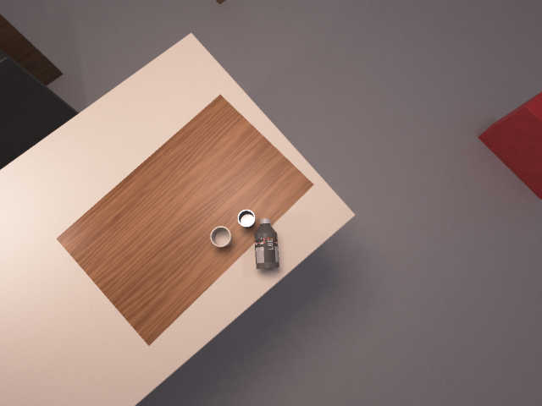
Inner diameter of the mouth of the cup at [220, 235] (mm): 51 millimetres
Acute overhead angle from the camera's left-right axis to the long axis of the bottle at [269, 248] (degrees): 86 degrees
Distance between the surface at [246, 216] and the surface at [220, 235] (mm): 93 millimetres
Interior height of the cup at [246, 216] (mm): 59 millimetres
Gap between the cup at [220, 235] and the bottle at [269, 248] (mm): 64 millimetres
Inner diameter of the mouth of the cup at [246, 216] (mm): 44 millimetres
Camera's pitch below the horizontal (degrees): 79 degrees
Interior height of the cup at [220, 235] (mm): 54 millimetres
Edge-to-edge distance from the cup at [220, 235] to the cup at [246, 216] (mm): 34 millimetres
